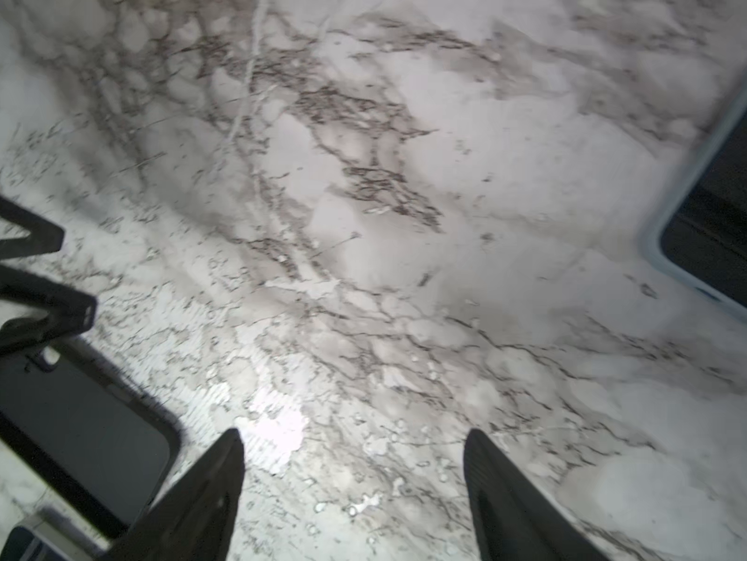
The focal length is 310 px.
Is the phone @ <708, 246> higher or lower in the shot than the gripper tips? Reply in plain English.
In the shot, the phone @ <708, 246> appears higher than the gripper tips.
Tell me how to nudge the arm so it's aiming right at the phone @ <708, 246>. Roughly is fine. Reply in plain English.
Lining up the fingers on the phone @ <708, 246> means moving them 0.18 metres to the right and 0.03 metres up.
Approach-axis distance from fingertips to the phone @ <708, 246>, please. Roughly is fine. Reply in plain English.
Projected onto the approach axis, the distance from the fingertips to the phone @ <708, 246> comes to 0.08 metres.
